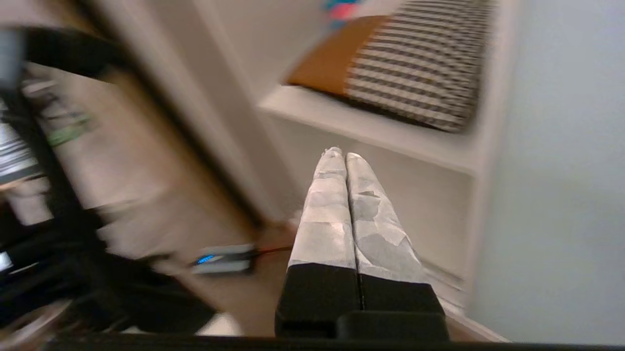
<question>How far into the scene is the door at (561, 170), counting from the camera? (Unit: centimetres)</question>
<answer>36.9cm.</answer>
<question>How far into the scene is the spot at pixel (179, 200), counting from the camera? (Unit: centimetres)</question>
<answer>151.9cm.</answer>
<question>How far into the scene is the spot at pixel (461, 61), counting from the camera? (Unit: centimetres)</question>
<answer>57.0cm.</answer>
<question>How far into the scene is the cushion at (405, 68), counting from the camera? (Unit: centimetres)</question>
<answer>60.8cm.</answer>
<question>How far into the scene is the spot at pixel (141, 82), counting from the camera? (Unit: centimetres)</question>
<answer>79.5cm.</answer>
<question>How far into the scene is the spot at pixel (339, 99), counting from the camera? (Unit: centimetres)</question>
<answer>74.7cm.</answer>
